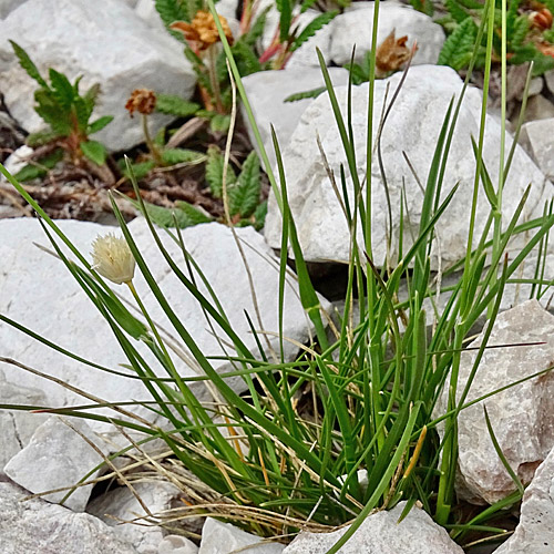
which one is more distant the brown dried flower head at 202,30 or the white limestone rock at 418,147 the brown dried flower head
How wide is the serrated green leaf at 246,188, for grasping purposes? 0.9 cm
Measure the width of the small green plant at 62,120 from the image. 2.8 cm
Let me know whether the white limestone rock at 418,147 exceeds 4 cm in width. yes
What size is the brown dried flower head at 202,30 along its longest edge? 2.0 cm
